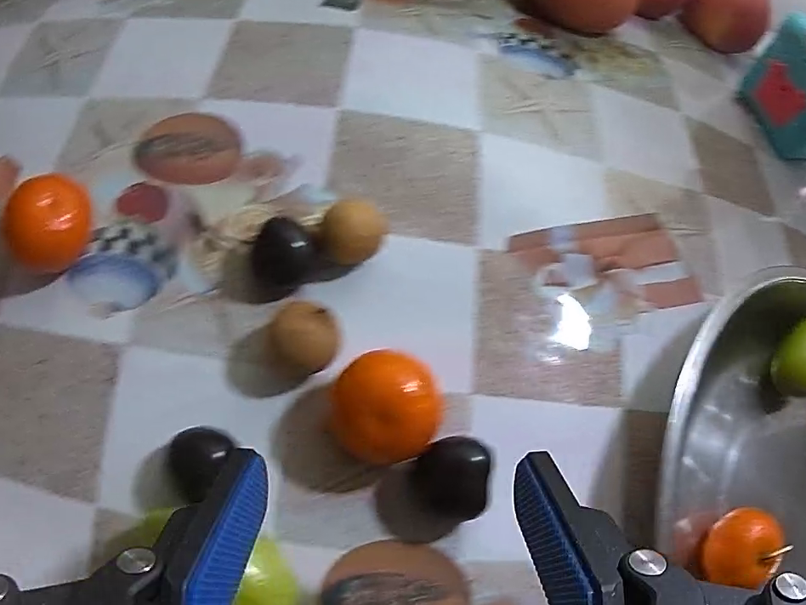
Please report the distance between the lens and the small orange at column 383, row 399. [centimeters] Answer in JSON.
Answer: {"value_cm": 15.8}
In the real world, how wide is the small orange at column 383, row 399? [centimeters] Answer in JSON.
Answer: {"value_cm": 3.5}
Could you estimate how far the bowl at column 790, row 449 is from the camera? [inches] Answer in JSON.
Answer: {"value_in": 8.0}
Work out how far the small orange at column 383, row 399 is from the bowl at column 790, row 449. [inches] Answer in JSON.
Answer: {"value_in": 8.6}
